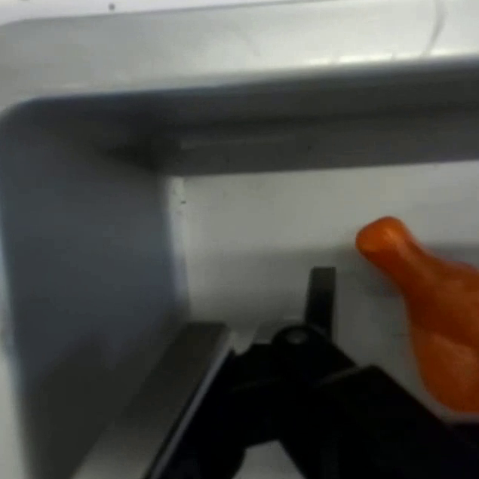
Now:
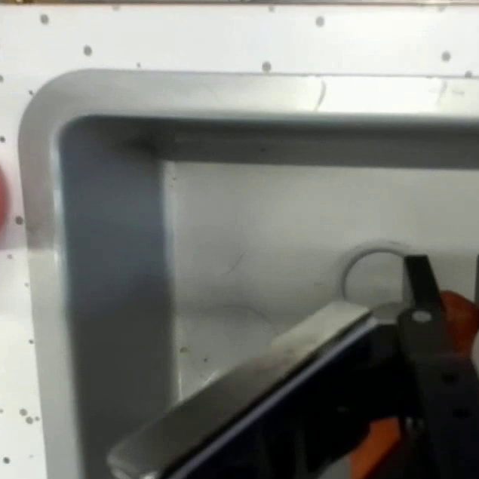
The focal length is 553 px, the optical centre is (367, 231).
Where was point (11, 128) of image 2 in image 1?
out of view
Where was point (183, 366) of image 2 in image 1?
hidden
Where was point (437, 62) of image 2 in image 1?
out of view
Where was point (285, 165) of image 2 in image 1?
[341, 168]
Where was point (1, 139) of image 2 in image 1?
out of view
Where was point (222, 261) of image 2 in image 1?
[259, 313]
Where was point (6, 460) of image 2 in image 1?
out of view
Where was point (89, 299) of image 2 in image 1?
[63, 399]
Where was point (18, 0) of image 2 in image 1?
out of view
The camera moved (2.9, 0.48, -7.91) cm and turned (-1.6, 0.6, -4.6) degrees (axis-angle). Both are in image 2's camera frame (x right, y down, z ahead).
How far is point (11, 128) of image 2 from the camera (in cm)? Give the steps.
Same point in image 1: out of view, so can't triangulate
Depth ≈ 19.2 cm
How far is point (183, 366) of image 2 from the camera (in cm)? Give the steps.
Same point in image 1: hidden, so can't triangulate
Depth ≈ 27.2 cm
